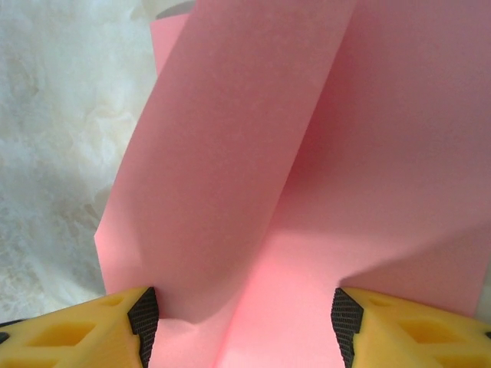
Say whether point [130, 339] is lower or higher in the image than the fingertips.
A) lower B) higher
A
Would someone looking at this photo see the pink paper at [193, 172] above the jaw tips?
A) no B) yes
B
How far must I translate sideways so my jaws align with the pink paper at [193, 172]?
Left by 1.5 cm.
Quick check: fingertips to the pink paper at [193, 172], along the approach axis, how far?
0.6 cm.
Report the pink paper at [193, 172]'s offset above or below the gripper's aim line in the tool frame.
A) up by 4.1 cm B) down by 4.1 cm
A
